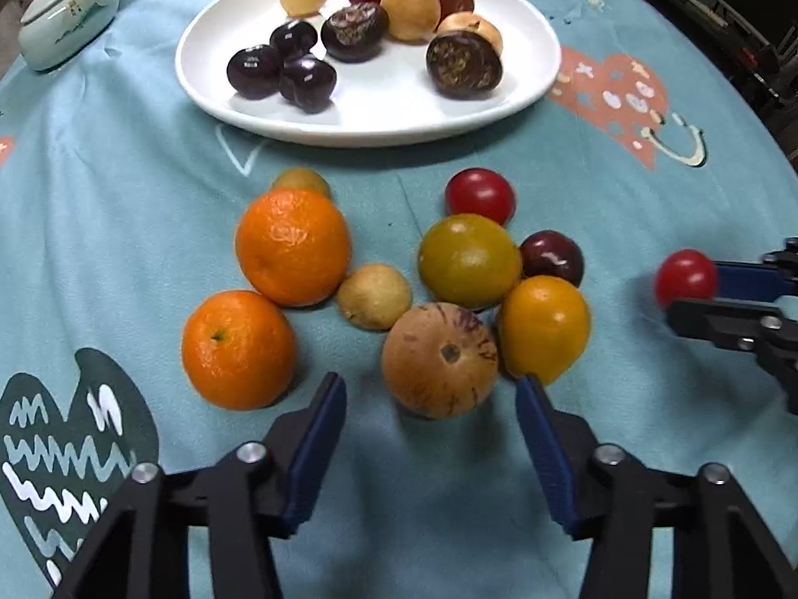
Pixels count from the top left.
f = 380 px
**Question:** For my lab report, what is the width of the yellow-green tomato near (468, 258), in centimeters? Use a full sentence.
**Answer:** The estimated width of the yellow-green tomato near (468, 258) is 3.8 cm.

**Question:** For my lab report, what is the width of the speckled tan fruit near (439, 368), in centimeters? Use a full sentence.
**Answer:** The estimated width of the speckled tan fruit near (439, 368) is 4.0 cm.

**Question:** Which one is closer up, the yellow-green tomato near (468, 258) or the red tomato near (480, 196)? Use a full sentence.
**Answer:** The nearer to the camera, of the yellow-green tomato near (468, 258) and the red tomato near (480, 196), is the yellow-green tomato.

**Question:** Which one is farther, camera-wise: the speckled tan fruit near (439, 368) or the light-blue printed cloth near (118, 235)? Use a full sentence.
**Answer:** As for the speckled tan fruit near (439, 368) and the light-blue printed cloth near (118, 235), the farther away is the light-blue printed cloth.

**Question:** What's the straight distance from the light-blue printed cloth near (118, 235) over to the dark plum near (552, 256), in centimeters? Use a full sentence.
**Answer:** The segment joining the light-blue printed cloth near (118, 235) and the dark plum near (552, 256) has a length of 21.5 cm.

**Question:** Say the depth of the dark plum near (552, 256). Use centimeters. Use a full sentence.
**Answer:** The range from the camera to the dark plum near (552, 256) is 15.7 cm.

